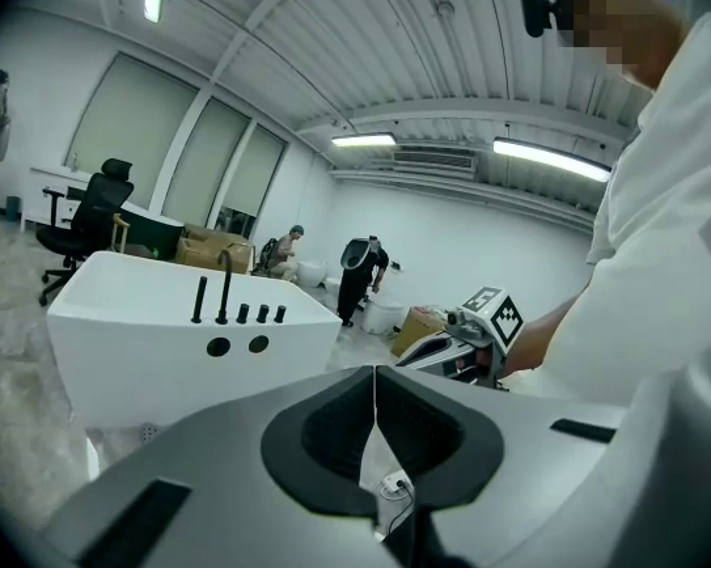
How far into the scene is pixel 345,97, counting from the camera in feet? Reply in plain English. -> The range from the camera to pixel 345,97 is 6.6 ft.
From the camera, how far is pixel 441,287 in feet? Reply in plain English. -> The distance from the camera to pixel 441,287 is 9.9 ft.
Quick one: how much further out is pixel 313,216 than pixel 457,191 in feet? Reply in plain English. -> The depth of pixel 313,216 exceeds that of pixel 457,191 by 5.1 ft.
